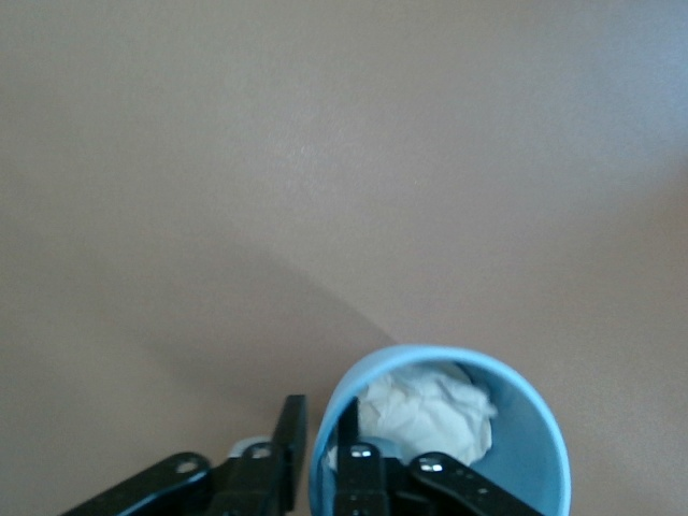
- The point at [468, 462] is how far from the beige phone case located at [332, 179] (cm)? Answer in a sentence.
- This photo doesn't show any beige phone case.
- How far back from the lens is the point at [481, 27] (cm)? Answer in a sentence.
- It's about 23.3cm away.
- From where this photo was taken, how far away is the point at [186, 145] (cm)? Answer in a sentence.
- I'd estimate 21.8cm.
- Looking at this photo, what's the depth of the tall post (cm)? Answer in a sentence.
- This image doesn't seem to have a tall post in it.
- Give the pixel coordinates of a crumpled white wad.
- [425, 409]
